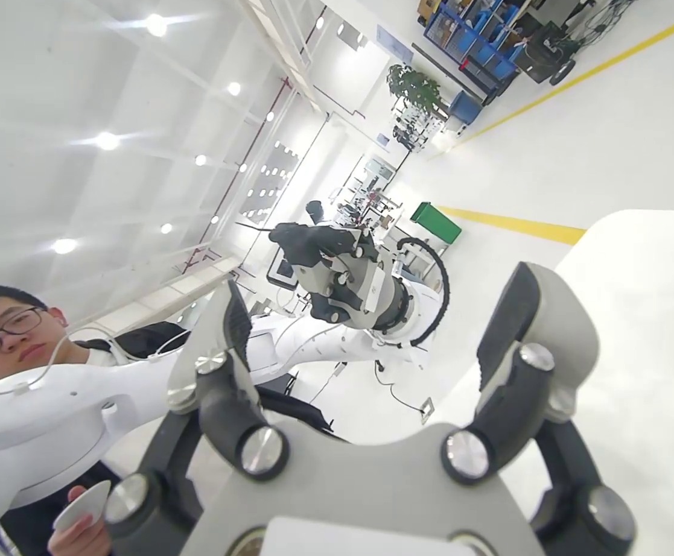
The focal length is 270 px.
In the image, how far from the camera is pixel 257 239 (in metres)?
9.208

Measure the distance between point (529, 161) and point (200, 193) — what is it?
381.62 inches

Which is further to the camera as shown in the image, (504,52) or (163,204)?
(163,204)

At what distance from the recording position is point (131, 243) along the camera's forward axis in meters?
8.652

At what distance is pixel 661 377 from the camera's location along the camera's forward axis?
26.8 cm

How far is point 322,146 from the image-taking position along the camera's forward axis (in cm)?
885.6

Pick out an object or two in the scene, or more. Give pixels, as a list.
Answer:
- zip tie (253,226)

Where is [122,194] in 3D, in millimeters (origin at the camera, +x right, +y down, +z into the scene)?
(-5532, -2230, 7619)

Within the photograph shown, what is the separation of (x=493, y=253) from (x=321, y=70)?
920.5 centimetres

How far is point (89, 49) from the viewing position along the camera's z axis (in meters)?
5.548

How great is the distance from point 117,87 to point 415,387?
8450 millimetres

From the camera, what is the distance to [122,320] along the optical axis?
8.765m

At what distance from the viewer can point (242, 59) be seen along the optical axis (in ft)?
25.114

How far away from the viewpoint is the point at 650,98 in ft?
4.241

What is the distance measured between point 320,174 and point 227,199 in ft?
11.483

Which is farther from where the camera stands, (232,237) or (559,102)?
(232,237)

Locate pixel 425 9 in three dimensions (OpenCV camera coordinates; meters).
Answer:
(1.493, -4.530, 4.114)

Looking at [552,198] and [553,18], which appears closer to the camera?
[552,198]
